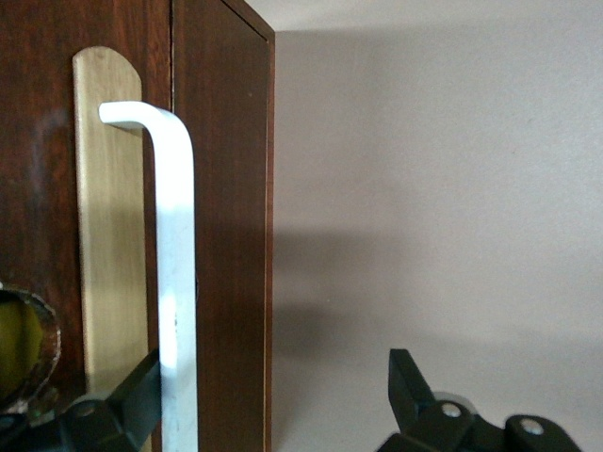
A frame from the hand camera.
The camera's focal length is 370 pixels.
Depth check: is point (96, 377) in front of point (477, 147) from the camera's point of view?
yes
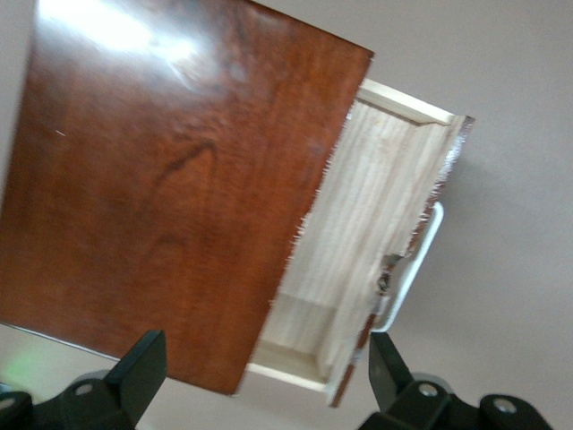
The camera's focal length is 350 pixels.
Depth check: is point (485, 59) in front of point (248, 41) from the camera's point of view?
no
